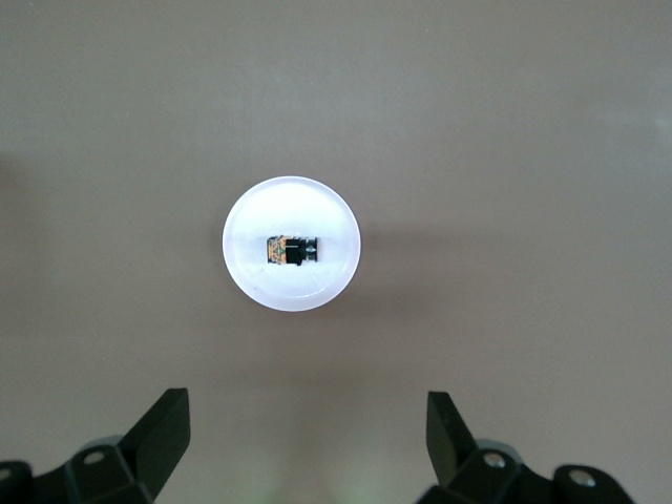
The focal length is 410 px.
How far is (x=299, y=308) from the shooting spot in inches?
22.32

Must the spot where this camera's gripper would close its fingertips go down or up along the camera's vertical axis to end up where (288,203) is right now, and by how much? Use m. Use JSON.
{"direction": "up", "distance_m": 0.128}

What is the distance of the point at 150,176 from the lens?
538 millimetres

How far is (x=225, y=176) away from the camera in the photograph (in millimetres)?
541

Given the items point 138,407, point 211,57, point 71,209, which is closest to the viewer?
point 211,57

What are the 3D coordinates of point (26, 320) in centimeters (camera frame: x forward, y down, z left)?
(57.7, 9.6, 44.7)

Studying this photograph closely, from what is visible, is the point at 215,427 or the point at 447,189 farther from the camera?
the point at 215,427

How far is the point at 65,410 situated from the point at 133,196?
349 millimetres

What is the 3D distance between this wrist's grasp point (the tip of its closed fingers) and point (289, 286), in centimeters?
41.2

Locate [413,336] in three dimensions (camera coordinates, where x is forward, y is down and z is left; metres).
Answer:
(0.598, 0.122, -0.110)

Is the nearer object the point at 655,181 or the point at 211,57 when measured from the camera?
the point at 211,57

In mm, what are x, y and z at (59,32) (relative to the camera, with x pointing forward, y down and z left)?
(497, -274, 345)

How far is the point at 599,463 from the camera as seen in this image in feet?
2.135

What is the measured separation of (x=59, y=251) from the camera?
55.6cm

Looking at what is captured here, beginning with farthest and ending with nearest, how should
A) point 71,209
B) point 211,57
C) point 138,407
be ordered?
point 138,407 → point 71,209 → point 211,57

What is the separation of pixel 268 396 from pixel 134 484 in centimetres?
54.1

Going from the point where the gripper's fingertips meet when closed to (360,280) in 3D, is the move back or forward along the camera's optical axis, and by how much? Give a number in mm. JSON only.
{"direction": "forward", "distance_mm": 414}

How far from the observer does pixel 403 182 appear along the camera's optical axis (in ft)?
1.803

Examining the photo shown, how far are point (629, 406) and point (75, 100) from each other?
914 mm

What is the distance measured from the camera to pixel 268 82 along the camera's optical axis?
516mm

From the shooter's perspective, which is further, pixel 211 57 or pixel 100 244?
pixel 100 244

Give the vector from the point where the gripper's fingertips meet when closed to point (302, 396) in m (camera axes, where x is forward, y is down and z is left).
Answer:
(0.451, 0.157, 0.044)

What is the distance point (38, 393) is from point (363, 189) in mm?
569

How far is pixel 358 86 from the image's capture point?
0.521 m

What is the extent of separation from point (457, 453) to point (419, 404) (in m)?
0.547

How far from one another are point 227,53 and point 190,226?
229mm

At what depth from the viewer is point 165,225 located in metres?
0.553
